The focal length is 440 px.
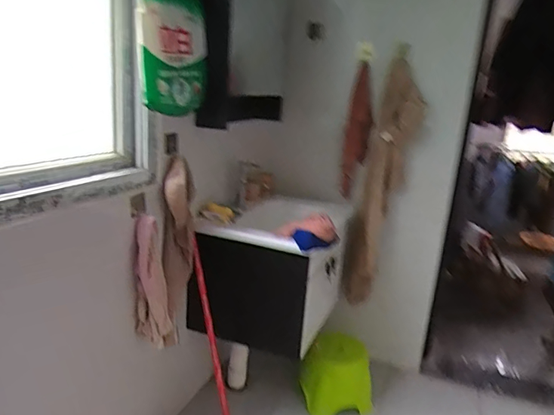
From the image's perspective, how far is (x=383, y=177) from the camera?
1854 mm

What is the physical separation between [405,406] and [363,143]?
44.72 inches

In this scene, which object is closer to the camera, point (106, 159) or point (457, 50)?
point (106, 159)

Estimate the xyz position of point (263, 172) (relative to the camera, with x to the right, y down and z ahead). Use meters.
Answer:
(-0.061, -0.154, 1.934)

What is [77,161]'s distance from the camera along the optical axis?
3.685ft

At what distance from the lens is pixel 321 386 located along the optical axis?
172.4 centimetres

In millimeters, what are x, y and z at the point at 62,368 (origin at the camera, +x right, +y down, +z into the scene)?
(-684, 514, 1407)

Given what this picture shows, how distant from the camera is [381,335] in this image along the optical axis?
2.018 metres

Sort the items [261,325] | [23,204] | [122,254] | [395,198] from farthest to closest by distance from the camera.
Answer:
[395,198], [261,325], [122,254], [23,204]

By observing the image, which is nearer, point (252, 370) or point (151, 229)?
point (151, 229)

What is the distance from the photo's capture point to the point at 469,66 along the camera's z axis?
1.713 m

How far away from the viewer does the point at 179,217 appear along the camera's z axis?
1.395 meters

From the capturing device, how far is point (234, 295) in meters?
1.592

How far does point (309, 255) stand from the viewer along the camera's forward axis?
1402 mm

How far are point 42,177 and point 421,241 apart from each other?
1.477 metres

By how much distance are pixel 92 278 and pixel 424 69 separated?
1448mm

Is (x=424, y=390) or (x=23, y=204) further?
(x=424, y=390)

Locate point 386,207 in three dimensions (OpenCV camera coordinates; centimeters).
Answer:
(46.8, 0.2, 189.3)

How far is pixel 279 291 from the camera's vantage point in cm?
160.2

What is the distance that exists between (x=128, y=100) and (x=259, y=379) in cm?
115.9

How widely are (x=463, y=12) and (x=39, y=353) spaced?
191.2cm

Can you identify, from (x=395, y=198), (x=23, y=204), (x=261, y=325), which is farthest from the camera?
(x=395, y=198)

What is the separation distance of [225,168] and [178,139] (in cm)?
29.2
